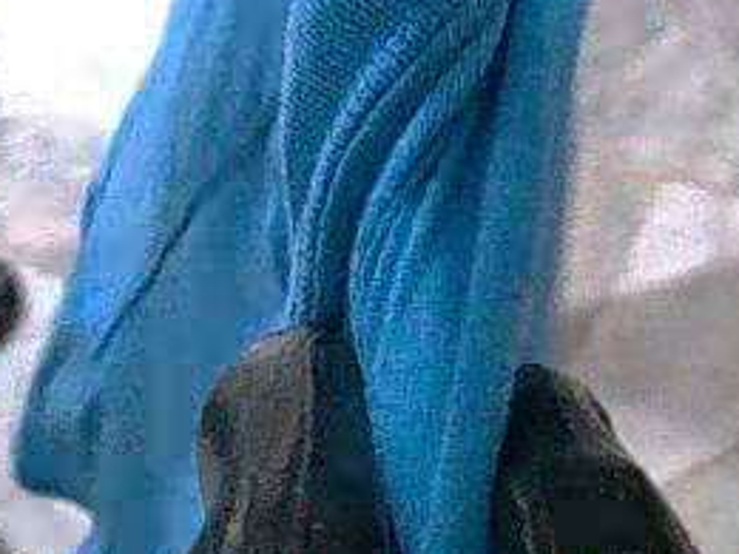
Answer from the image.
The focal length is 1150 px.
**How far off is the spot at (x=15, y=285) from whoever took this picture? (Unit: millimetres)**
824 millimetres

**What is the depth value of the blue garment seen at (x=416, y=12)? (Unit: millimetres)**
82 millimetres

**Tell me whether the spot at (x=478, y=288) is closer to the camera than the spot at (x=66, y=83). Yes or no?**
yes

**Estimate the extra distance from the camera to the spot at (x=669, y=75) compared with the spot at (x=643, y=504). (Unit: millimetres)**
873 millimetres

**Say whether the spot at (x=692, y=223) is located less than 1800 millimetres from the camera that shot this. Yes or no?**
yes

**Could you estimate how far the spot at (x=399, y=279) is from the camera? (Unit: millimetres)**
79 millimetres

